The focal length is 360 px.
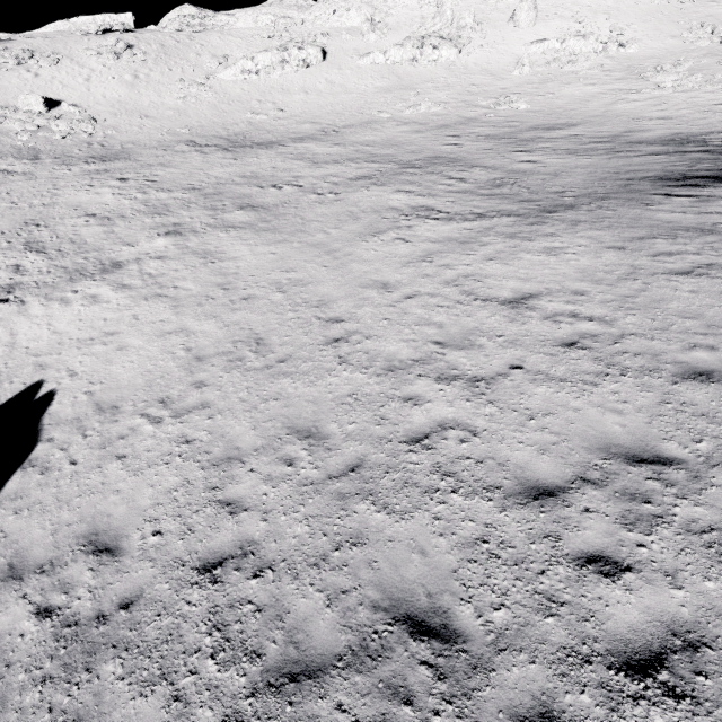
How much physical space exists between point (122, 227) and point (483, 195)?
1764cm

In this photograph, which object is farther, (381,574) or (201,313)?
(201,313)

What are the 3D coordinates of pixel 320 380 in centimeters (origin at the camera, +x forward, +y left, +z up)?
(902, 100, -49)

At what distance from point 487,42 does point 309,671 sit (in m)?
56.7

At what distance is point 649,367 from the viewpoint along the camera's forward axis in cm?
714

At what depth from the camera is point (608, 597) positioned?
4500 mm

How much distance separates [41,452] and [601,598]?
11672 mm

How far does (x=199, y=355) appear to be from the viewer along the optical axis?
10.8m

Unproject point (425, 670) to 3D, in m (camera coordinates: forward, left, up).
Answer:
(4.36, -0.78, -3.74)

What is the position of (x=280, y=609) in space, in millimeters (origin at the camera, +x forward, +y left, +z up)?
(5258, 1175, -3623)

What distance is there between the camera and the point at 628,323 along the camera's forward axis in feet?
27.1

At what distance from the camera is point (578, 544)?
199 inches

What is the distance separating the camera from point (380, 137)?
29609 millimetres

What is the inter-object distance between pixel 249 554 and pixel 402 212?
14.7m

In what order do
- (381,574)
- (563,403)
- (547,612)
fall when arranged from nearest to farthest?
(547,612)
(381,574)
(563,403)

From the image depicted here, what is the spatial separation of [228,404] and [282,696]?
5.92 metres

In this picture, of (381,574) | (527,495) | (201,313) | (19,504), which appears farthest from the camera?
(201,313)

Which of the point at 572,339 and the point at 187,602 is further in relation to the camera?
the point at 572,339

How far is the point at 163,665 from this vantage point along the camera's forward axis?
503 centimetres

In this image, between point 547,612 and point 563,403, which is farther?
point 563,403

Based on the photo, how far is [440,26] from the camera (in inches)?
1714

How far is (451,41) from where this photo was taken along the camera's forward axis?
137 feet

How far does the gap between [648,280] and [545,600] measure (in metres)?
8.64
